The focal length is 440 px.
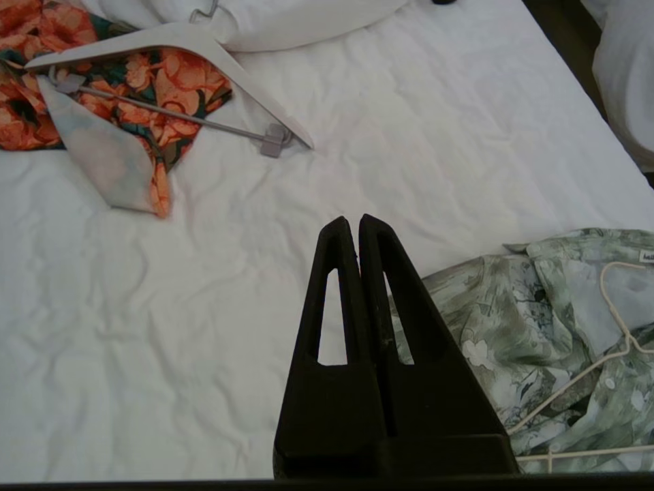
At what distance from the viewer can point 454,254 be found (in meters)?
0.600

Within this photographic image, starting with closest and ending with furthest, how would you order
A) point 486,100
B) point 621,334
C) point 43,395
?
point 43,395 < point 621,334 < point 486,100

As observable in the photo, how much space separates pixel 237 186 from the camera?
62.6cm

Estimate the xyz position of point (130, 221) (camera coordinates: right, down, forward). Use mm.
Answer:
(-265, -31, 584)

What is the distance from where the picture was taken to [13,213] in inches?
22.52

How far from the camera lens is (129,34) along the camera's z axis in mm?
644

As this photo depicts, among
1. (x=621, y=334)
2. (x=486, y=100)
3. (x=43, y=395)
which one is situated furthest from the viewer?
(x=486, y=100)

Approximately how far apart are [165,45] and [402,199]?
0.413 metres

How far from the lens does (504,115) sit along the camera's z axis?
71.7 centimetres

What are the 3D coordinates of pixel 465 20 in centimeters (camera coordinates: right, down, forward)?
(25.4, -41.5, 82.3)

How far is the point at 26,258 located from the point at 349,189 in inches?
17.03

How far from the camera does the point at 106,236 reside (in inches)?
22.52

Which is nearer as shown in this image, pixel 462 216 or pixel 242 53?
pixel 462 216

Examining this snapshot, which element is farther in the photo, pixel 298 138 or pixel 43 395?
pixel 298 138

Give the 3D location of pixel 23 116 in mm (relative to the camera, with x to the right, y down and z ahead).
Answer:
(-427, -180, 605)

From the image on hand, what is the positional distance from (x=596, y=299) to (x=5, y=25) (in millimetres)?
924

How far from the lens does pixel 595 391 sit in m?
0.491

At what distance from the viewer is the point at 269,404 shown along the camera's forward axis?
500 millimetres

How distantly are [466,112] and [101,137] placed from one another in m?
0.552

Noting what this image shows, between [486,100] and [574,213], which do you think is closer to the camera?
[574,213]

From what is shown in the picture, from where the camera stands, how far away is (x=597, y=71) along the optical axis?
1133mm

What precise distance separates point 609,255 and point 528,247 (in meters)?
0.125

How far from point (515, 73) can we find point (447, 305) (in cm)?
47.6
